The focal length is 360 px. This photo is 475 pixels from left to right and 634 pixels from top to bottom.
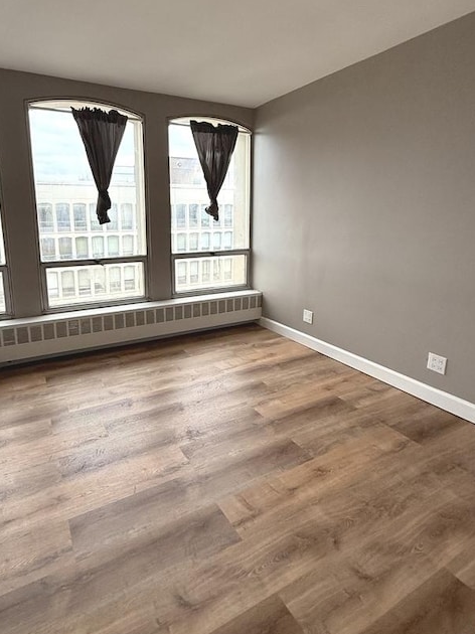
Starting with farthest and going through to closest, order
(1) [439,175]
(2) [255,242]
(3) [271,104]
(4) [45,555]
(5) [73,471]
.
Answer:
(2) [255,242] → (3) [271,104] → (1) [439,175] → (5) [73,471] → (4) [45,555]

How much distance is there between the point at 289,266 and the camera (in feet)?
12.5

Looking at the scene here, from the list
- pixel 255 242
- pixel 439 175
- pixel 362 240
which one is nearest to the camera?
pixel 439 175

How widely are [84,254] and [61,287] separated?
1.27 ft

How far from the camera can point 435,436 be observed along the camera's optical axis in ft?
7.94

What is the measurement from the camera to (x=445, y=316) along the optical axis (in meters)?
2.58

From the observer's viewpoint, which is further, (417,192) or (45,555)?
(417,192)

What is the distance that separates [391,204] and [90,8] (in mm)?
2386

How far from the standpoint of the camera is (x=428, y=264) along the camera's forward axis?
8.52 feet

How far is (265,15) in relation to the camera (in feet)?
6.47

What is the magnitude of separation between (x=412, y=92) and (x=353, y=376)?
7.12 ft

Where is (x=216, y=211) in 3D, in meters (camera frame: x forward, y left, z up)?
(3.90, 0.24, 1.20)

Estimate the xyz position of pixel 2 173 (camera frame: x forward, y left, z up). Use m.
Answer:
(2.76, 2.02, 1.23)

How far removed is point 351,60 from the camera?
105 inches

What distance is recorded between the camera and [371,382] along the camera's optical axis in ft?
10.0

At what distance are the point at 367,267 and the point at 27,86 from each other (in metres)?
3.25

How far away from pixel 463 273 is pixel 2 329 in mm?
3510

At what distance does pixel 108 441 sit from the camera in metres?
2.21

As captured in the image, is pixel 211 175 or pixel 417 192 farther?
pixel 211 175

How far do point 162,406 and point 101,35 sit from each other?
2575mm

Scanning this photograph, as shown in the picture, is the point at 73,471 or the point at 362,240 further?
the point at 362,240

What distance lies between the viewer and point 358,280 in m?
3.10

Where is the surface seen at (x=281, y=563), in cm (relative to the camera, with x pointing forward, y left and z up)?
(157, -16, -95)
